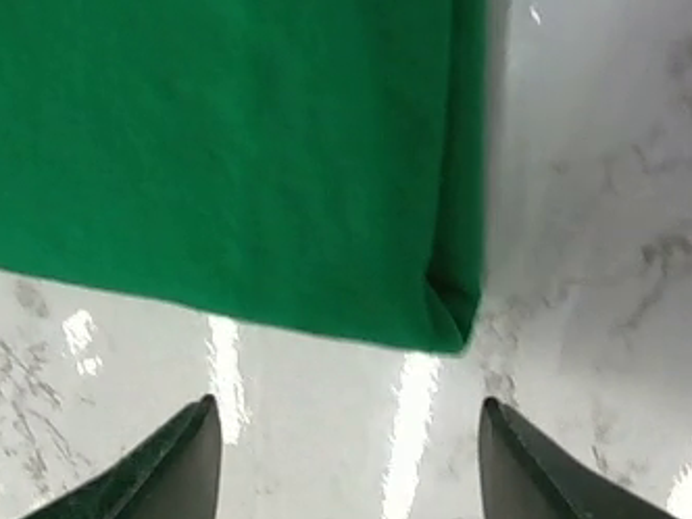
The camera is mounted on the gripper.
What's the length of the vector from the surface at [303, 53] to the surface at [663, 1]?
Somewhere around 55 millimetres.
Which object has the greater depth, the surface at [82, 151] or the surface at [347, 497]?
My answer is the surface at [347, 497].
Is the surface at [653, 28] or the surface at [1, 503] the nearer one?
The surface at [653, 28] is nearer the lens.
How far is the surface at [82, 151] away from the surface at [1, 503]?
I get 235 millimetres.
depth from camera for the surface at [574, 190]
The depth is 140 millimetres.
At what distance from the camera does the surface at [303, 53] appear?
133 millimetres or so.
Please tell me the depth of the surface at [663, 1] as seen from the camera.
I'd estimate 119 millimetres.
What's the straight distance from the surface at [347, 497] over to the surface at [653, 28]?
Somewhere around 144 millimetres.
